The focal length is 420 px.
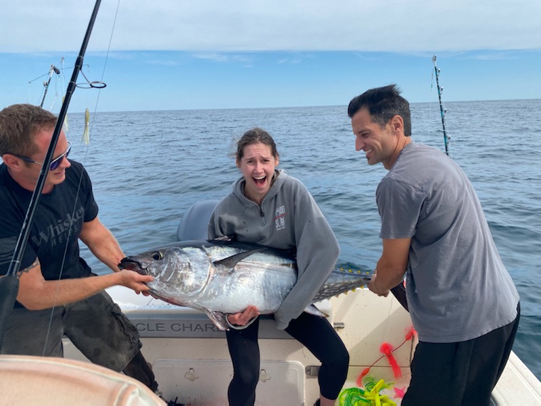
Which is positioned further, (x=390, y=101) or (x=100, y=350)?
(x=100, y=350)

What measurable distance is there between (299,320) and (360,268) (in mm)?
3165

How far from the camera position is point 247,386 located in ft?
8.36

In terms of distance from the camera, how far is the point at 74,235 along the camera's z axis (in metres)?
2.63

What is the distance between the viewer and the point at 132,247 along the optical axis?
737 cm

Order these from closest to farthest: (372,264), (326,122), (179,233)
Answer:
(179,233) < (372,264) < (326,122)

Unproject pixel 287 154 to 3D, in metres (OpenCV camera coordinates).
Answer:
(0.67, -1.94, 16.84)

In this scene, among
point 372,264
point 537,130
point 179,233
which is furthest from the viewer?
point 537,130

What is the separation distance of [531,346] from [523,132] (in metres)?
22.1

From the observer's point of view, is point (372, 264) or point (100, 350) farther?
point (372, 264)

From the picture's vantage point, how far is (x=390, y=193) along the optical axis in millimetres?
1947

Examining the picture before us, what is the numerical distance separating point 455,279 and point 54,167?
2.12 meters

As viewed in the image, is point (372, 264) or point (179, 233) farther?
point (372, 264)

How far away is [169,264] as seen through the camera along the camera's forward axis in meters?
2.40

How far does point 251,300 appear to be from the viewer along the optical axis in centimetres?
260

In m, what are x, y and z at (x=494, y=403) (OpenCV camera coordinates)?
(1.24, 1.12, 2.33)

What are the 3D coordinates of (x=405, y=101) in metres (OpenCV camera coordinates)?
(0.72, -0.54, 2.22)

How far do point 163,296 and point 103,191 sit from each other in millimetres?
10753

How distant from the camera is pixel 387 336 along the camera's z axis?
319cm

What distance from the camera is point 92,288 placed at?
226 cm

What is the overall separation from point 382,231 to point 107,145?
23970 mm

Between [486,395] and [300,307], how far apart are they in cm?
107

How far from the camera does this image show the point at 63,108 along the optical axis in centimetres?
229
